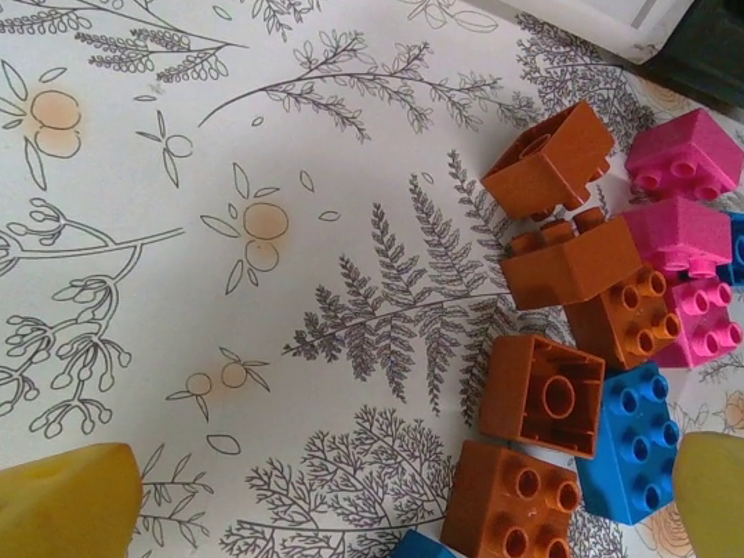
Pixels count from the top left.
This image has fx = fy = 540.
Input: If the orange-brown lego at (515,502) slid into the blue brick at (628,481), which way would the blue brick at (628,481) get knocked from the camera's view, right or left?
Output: Right.
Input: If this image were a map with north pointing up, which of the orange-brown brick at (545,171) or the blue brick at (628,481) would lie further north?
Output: The orange-brown brick.
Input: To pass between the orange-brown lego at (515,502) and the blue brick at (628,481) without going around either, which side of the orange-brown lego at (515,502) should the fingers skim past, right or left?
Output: Right.
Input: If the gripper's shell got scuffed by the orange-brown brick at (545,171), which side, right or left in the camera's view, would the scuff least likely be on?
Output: Left.
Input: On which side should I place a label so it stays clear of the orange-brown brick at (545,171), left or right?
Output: Left.
